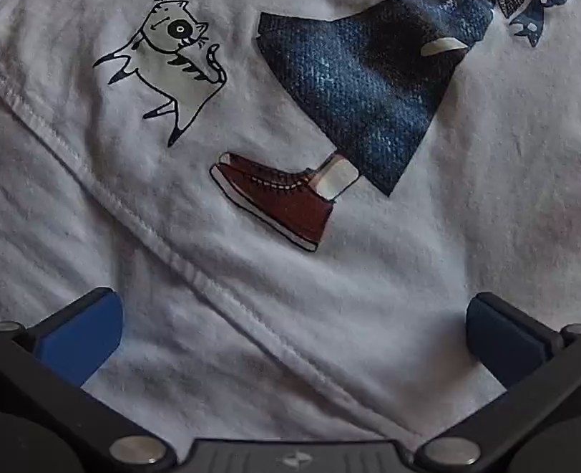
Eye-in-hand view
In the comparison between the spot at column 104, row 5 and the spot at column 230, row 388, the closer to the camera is the spot at column 230, row 388.
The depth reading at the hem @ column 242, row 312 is 15.0 centimetres.
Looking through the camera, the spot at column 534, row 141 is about 16.5 centimetres away.
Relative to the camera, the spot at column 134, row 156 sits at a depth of 16.5 centimetres.
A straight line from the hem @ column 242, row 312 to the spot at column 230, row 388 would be 2.2 centimetres long.
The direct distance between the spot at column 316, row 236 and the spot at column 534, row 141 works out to 8.1 centimetres.
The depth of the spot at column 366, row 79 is 17.3 centimetres.
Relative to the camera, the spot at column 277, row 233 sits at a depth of 15.7 centimetres.
